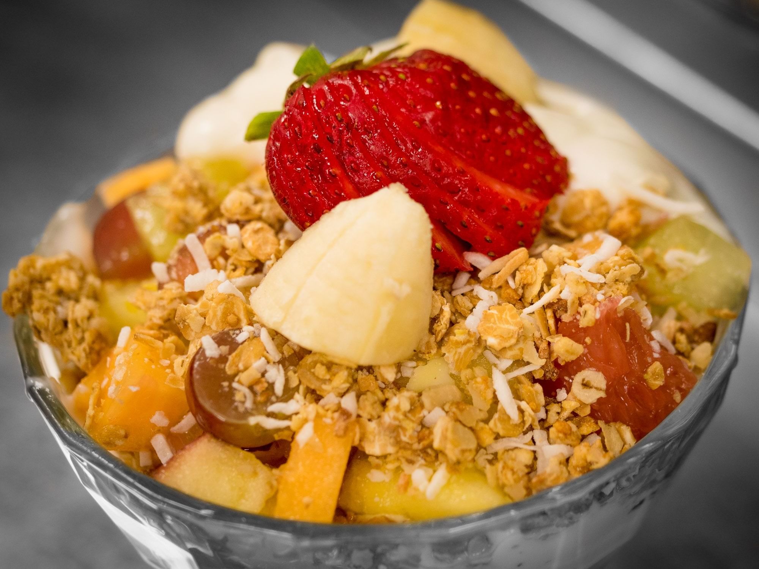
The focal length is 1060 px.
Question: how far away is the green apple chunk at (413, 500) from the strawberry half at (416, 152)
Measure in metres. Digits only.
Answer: 0.046

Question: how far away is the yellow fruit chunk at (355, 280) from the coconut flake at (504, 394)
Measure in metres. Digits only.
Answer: 0.024

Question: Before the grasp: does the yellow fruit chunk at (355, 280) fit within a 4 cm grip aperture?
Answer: yep

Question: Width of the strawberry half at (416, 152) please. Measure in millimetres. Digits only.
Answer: 30

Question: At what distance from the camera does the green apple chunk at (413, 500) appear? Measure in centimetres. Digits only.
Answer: 13.2

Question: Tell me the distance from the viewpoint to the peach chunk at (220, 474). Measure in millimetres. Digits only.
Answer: 132

